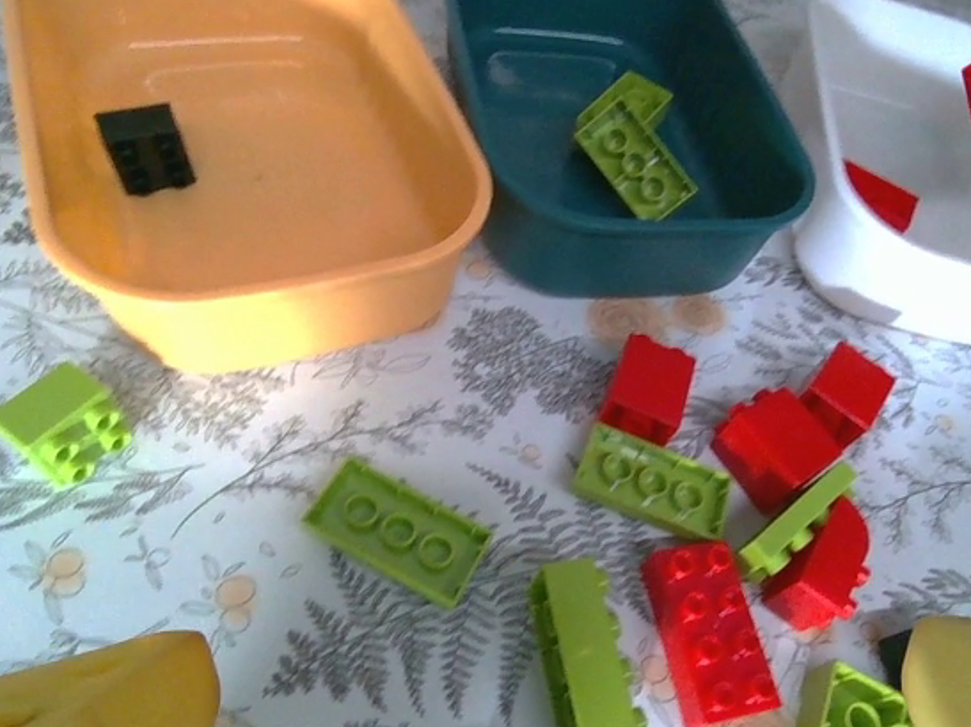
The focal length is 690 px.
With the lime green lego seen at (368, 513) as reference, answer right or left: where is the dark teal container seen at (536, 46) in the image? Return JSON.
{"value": "right"}
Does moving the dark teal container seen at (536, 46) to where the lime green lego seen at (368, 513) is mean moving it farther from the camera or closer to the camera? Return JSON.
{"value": "closer"}
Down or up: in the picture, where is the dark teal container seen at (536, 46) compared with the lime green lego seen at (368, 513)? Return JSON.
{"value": "up"}
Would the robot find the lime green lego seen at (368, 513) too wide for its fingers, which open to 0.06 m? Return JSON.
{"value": false}
